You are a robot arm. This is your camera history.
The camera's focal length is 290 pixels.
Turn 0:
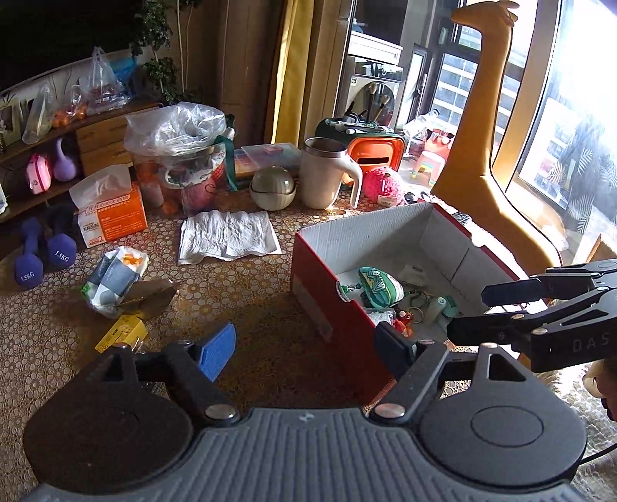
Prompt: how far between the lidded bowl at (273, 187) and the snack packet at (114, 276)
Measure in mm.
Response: 321 millimetres

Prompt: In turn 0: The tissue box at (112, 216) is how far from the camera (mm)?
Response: 423 millimetres

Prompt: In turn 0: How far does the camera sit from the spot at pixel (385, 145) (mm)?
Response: 635 millimetres

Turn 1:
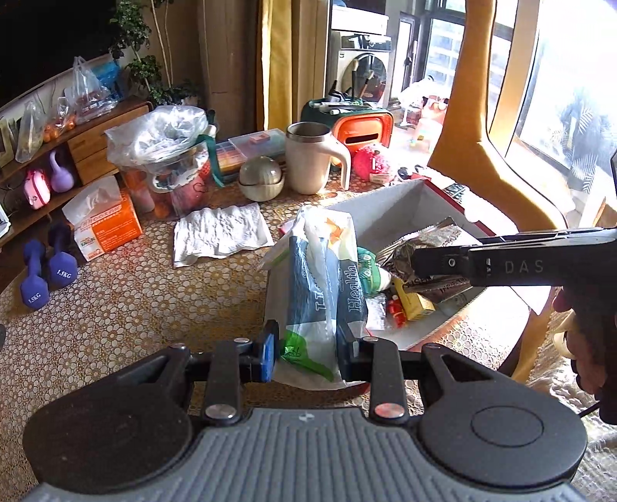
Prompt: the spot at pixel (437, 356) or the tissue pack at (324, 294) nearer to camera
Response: the spot at pixel (437, 356)

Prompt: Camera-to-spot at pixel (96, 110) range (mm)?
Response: 1110 millimetres

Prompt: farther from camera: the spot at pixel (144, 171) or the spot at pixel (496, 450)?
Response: the spot at pixel (144, 171)

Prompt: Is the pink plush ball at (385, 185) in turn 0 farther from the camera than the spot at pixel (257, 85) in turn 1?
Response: no

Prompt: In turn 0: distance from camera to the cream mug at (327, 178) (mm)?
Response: 550 millimetres

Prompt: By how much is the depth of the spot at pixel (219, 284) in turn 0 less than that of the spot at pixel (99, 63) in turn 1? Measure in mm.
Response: 634 millimetres

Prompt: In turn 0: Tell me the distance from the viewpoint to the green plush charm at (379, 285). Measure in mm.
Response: 374 millimetres

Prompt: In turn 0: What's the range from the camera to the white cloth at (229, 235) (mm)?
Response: 502 millimetres

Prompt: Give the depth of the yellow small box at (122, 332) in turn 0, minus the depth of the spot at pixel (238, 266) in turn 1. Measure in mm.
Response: -158 millimetres

